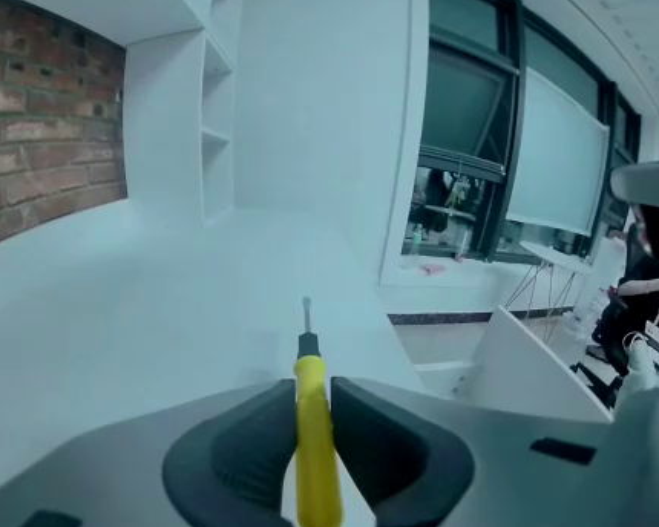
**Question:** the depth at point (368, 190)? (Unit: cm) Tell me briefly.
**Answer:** Its depth is about 112.7 centimeters.

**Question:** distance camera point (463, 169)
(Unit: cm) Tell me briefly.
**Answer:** About 141.1 centimeters.

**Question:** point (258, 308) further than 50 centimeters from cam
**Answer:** no

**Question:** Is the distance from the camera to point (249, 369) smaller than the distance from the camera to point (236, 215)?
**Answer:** yes

